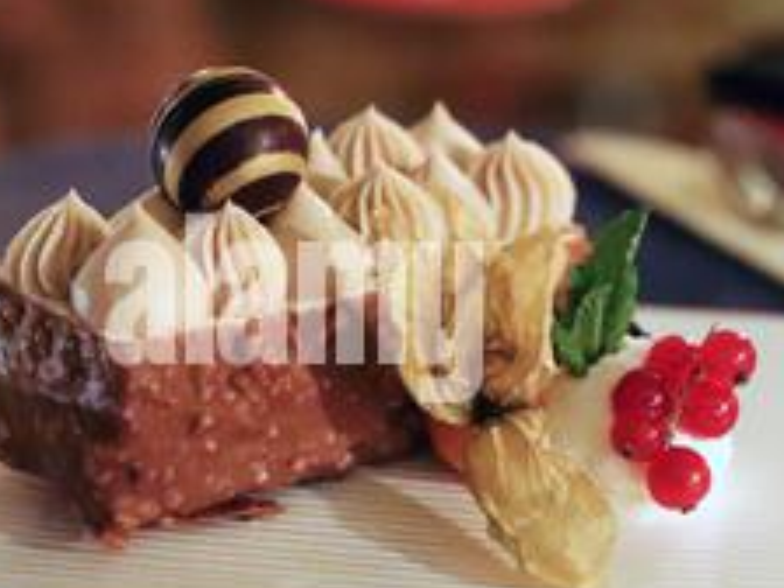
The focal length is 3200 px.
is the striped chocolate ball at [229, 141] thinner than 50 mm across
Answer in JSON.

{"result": true}

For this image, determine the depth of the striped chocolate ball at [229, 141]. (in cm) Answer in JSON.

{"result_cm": 53.9}

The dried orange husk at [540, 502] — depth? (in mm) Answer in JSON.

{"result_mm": 523}

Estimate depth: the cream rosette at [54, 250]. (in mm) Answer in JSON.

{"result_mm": 547}

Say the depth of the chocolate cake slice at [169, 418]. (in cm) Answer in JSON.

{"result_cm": 53.0}

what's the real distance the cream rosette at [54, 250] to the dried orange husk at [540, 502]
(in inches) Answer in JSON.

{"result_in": 3.7}

